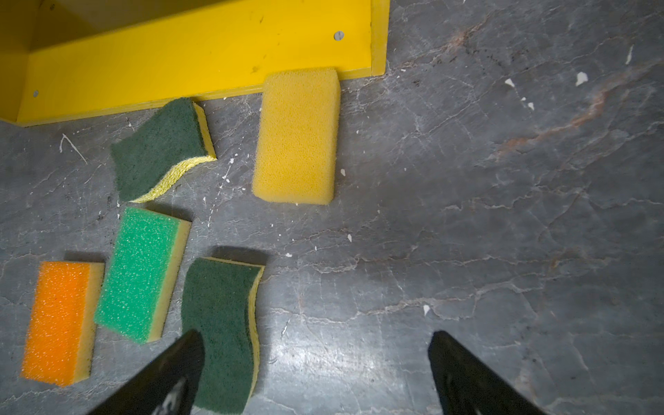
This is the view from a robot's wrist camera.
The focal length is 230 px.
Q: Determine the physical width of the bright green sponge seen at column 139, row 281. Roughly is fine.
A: Around 7 cm
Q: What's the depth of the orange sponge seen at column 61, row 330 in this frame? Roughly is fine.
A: Around 25 cm
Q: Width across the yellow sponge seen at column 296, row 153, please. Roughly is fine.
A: Around 7 cm
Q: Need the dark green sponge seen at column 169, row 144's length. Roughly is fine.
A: Around 12 cm
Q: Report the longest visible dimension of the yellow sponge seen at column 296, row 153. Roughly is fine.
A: Around 11 cm
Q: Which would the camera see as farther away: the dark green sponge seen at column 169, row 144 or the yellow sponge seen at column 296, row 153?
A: The dark green sponge
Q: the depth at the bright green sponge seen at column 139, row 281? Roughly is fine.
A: Around 23 cm
